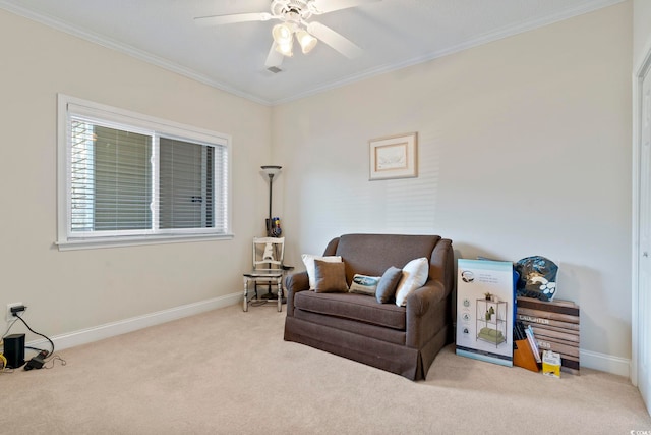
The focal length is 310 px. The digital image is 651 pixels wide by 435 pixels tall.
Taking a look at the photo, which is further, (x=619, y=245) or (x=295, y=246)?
(x=295, y=246)

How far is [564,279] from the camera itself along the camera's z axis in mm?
2475

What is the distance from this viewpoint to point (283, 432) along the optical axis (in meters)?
1.63

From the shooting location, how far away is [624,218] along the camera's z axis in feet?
7.45

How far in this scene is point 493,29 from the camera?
8.91 feet

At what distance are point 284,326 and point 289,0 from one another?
2795 mm

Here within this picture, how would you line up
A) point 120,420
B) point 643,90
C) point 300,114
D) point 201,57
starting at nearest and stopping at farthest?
point 120,420 → point 643,90 → point 201,57 → point 300,114

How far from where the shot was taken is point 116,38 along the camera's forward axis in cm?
287

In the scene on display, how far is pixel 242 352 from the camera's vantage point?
2.58 metres

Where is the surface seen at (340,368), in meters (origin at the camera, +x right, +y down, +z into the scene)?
(0.11, 1.13, 2.34)

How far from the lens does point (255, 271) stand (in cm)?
402

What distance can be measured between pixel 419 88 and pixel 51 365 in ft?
13.1

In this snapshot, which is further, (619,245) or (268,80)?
(268,80)

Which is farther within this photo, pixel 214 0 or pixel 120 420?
pixel 214 0

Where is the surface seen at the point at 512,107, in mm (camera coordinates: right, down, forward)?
(1624, -956, 2711)

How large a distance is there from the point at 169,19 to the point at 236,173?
5.96 feet

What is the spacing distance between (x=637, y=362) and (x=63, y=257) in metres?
4.42

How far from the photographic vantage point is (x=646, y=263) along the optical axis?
1.94 metres

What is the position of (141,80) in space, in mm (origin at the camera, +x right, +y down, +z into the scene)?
(-1861, -1381, 3158)

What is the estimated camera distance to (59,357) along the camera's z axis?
249cm

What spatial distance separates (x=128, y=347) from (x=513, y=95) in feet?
13.0

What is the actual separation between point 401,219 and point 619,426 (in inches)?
84.3

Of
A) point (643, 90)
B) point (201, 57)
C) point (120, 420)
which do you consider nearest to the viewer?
point (120, 420)
